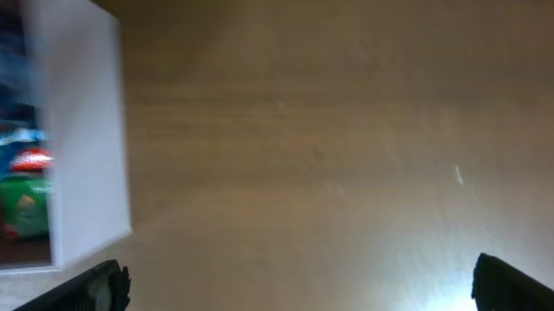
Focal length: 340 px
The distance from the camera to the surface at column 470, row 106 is 28.0 centimetres.
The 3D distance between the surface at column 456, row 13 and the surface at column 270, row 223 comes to 23.9 centimetres.
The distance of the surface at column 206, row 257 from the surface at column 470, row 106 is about 26.3 centimetres.
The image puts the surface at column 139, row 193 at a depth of 30.5 centimetres.
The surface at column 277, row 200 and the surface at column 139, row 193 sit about 12.3 centimetres from each other.
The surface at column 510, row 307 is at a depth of 7.3 centimetres.
